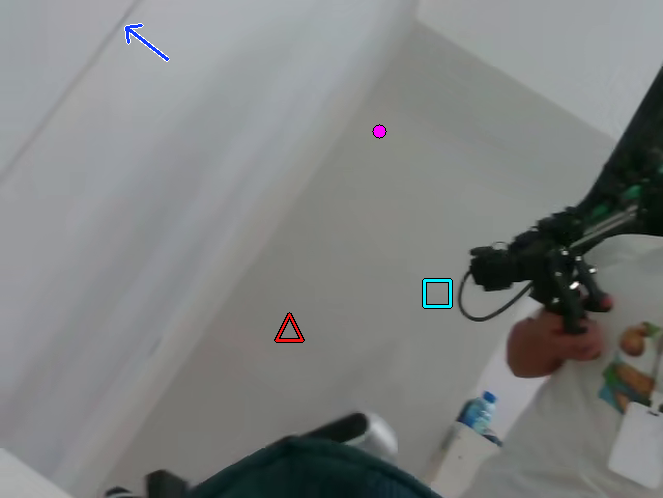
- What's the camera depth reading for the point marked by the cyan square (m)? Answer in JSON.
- {"value_m": 1.711}
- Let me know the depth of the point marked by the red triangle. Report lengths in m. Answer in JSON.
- {"value_m": 1.647}
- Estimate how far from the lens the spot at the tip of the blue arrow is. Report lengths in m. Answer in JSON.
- {"value_m": 0.580}
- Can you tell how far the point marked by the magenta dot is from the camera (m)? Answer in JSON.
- {"value_m": 1.733}
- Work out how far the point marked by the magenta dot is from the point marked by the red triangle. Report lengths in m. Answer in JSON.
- {"value_m": 0.588}
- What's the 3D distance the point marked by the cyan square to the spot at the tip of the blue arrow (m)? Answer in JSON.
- {"value_m": 1.272}
